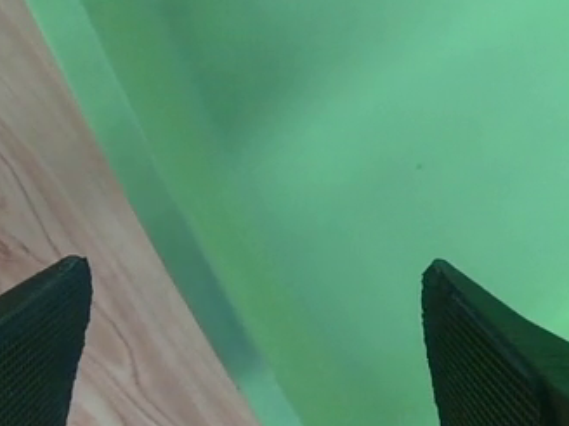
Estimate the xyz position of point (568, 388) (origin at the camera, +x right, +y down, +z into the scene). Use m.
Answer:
(0.032, 0.020, 0.084)

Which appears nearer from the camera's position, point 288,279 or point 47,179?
point 47,179

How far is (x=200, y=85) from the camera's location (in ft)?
0.717

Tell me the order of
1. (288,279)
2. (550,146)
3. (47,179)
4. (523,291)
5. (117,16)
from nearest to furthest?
(117,16) < (47,179) < (288,279) < (550,146) < (523,291)

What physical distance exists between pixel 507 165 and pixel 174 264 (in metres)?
0.170

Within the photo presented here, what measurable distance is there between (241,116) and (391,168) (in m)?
0.059

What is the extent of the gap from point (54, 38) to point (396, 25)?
13.9 cm

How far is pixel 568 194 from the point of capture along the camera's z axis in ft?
0.960

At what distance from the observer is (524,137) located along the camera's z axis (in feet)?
0.897

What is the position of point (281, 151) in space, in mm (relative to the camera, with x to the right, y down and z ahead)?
(-1, -20, 238)

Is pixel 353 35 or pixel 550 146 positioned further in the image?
pixel 550 146

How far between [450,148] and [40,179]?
0.138 metres

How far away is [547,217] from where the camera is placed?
11.57 inches

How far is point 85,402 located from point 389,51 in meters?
0.151

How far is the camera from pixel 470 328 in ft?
0.358

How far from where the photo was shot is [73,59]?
124 mm

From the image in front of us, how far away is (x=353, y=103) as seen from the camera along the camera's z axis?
0.241 metres

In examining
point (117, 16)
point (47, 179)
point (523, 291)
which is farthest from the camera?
point (523, 291)

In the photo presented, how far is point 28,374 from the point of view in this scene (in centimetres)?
11.4

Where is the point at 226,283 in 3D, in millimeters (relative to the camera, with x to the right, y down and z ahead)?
(-12, 14, 151)

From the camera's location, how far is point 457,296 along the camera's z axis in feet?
0.392

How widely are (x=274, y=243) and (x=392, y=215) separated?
0.147ft

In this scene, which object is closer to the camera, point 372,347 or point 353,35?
point 353,35
